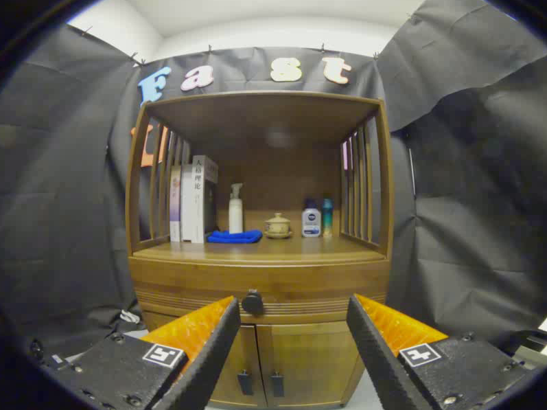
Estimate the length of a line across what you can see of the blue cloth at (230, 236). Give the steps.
True size ≈ 14.8 cm
Edge pixels: (208, 236), (261, 236)
Apparent size = 261 - 208 = 53 px
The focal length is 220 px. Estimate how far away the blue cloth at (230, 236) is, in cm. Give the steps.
Depth = focal length × true size / apparent size = 220 × 14.8 / 53 = 61.4 cm
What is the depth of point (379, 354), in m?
0.075
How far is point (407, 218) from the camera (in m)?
0.999
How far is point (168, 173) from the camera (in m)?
0.543
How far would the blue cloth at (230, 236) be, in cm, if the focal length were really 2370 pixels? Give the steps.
Depth = focal length × true size / apparent size = 2370 × 14.8 / 53 = 661.8 cm
